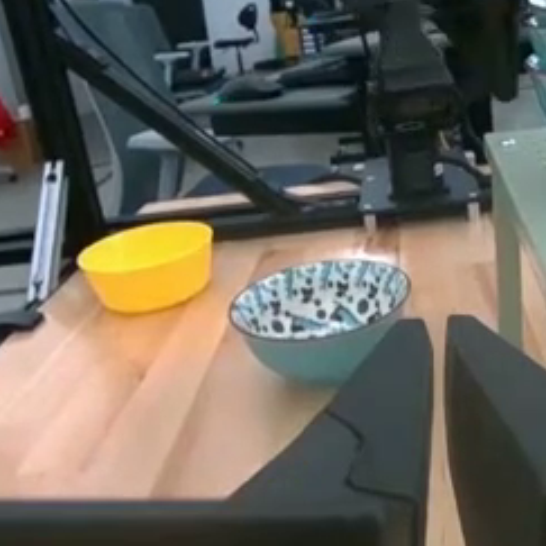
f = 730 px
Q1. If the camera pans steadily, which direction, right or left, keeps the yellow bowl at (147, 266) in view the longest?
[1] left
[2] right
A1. [1] left

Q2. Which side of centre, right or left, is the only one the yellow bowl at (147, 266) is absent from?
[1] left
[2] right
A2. [2] right

